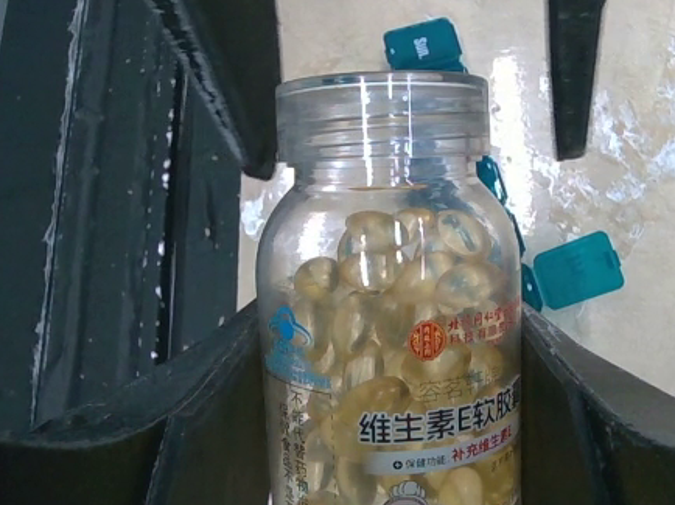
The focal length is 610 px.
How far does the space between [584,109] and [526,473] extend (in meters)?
0.069

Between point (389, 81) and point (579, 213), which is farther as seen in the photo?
point (579, 213)

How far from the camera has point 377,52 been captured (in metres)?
0.360

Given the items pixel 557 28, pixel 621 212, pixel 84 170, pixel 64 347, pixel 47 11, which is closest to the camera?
pixel 557 28

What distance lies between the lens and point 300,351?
104mm

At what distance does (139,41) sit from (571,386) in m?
0.362

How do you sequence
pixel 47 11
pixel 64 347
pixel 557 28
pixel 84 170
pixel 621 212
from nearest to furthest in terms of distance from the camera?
1. pixel 557 28
2. pixel 621 212
3. pixel 64 347
4. pixel 84 170
5. pixel 47 11

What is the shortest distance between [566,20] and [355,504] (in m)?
0.085

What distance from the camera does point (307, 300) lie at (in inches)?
4.06

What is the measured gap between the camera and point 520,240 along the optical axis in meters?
0.306

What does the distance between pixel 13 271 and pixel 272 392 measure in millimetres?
289

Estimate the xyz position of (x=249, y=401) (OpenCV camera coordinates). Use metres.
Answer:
(-0.015, 0.026, 0.109)

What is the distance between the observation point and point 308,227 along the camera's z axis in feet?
0.346

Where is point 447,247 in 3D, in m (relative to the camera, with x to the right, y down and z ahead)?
(0.018, -0.001, 0.101)

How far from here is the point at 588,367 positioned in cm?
9.5

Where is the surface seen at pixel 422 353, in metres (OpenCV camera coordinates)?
(0.014, 0.016, 0.098)

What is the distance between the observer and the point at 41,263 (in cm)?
34.8

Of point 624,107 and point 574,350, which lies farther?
point 624,107

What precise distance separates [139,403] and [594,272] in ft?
0.773

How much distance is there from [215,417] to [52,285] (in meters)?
0.289

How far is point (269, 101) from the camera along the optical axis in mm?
134

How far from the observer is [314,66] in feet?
1.191

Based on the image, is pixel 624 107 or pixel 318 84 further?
pixel 624 107
